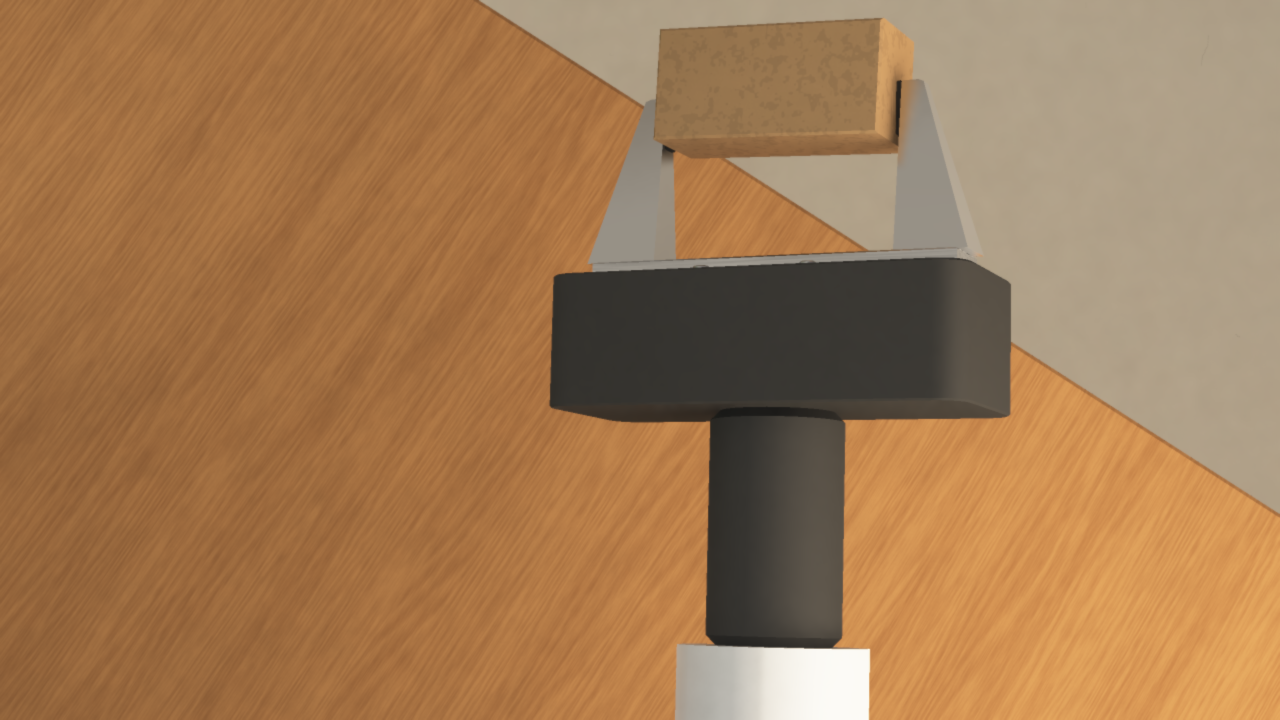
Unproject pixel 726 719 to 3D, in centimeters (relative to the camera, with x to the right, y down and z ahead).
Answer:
(2.5, 10.4, 64.2)

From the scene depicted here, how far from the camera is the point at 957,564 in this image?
0.885m

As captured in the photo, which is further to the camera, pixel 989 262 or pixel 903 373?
pixel 989 262

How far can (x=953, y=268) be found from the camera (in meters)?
0.630

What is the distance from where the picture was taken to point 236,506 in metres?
0.864

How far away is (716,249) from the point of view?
0.900 meters

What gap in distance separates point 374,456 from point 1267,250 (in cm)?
117.8

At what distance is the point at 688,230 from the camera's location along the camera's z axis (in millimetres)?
900

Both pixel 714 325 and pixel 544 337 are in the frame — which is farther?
pixel 544 337

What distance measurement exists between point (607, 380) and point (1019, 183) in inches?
48.72

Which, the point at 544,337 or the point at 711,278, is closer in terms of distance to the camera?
the point at 711,278

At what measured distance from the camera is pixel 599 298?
0.673 meters

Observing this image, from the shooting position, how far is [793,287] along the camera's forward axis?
64.8 cm

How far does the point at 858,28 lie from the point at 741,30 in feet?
0.123

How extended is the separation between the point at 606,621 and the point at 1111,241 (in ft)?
3.546

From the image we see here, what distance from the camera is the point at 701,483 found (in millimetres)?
882

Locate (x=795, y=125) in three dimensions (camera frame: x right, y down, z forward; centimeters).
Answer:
(4.7, -7.0, 66.8)
